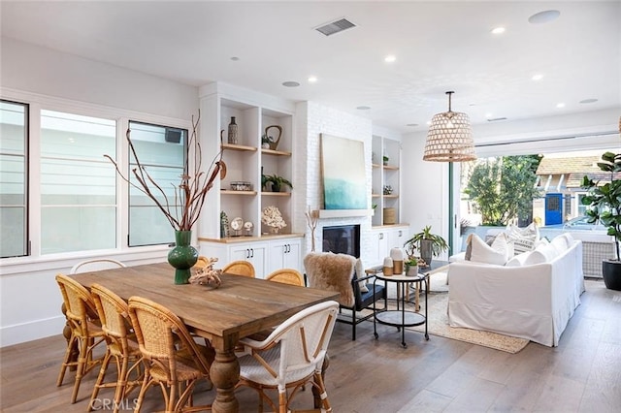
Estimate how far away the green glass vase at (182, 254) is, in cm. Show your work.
Endpoints: (182, 230), (182, 284)
Physical size ≈ 38.5 cm
Size in the image = 284 − 230 = 54 px
Focal length ≈ 390 px
Depth = focal length × physical size ÷ size in the image = 390 × 38.5 ÷ 54 = 278.1 cm
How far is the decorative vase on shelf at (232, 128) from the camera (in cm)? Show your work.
Endpoints: (232, 116), (232, 144)
Physical size ≈ 39.9 cm
Size in the image = 144 − 116 = 28 px
Depth = focal length × physical size ÷ size in the image = 390 × 39.9 ÷ 28 = 555.8 cm
